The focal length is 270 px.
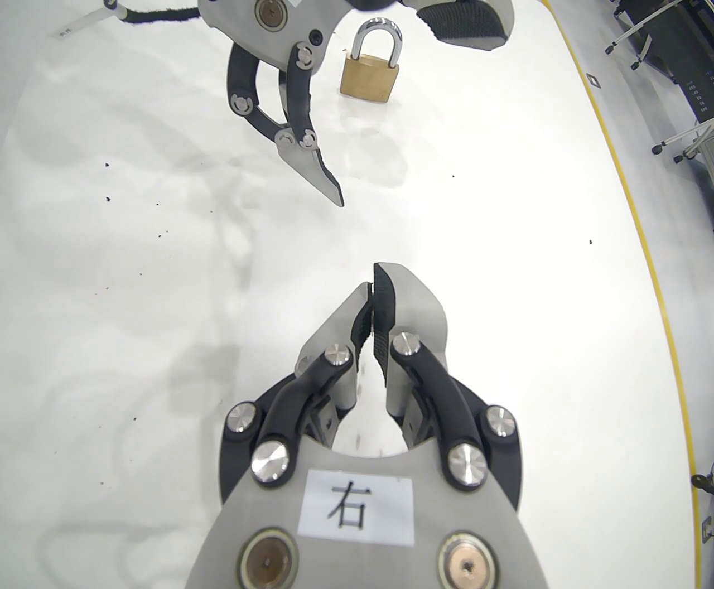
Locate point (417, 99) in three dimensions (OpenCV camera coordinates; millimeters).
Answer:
(57, -175, 255)

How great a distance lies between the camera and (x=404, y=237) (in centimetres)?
21.3

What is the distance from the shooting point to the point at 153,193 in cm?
17.9

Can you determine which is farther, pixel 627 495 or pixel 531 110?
pixel 531 110

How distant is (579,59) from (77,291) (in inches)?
117.49

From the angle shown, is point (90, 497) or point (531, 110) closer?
point (90, 497)

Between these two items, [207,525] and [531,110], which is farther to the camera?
[531,110]

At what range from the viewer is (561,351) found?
8.74 inches

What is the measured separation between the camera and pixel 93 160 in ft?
0.57

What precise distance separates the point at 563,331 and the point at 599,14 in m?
3.95

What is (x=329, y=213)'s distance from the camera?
204 millimetres

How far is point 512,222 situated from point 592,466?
0.719 feet

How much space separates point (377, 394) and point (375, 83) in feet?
0.83

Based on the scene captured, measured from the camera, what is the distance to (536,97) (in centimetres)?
30.0

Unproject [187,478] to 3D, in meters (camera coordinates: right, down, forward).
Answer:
(-0.099, 0.115, 0.143)

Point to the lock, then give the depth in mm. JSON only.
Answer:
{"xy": [371, 77], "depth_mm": 222}

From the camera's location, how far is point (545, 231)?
0.823 feet

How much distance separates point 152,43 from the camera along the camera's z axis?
209mm
